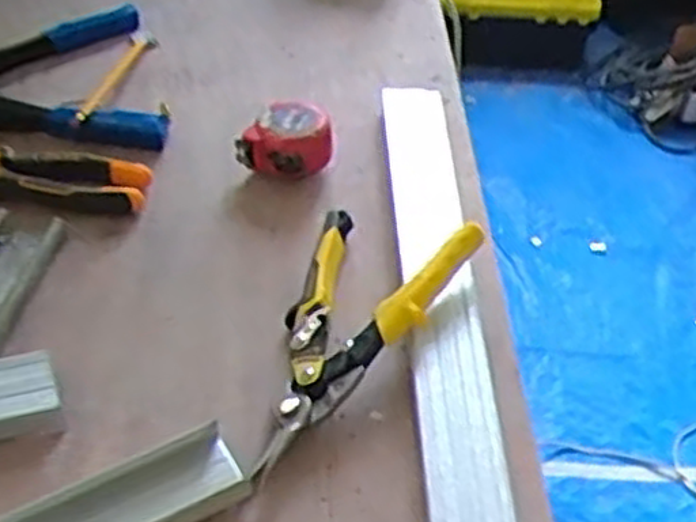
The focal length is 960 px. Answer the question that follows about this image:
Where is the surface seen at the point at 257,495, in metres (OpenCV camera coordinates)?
(-0.054, 0.140, 0.566)

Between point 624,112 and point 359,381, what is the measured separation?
178.9 centimetres

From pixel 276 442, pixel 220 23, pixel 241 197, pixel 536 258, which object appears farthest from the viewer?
pixel 536 258

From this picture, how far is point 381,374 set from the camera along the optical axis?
639mm

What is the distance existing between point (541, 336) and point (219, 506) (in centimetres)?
124.6

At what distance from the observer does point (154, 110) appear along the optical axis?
2.787ft

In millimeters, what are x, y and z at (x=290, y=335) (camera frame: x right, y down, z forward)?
(-41, 52, 670)

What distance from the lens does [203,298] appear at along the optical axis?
0.69 metres

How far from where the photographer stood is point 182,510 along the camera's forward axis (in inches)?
21.22

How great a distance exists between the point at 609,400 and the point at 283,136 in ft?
3.33

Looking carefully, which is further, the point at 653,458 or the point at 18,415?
the point at 653,458

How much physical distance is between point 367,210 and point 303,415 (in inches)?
8.87

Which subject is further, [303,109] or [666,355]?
[666,355]

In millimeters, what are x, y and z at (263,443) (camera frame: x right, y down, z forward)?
(-54, 116, 600)

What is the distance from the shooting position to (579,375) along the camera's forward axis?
1641 millimetres

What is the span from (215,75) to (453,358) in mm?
472

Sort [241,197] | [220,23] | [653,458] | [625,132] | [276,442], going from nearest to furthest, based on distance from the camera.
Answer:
[276,442] < [241,197] < [220,23] < [653,458] < [625,132]

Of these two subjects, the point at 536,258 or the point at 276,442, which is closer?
the point at 276,442

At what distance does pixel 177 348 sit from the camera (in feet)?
2.15

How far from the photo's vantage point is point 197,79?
99.3 cm

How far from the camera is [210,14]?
1.02 meters

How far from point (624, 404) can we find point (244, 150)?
1039 mm

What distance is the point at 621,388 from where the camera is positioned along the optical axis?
1628mm
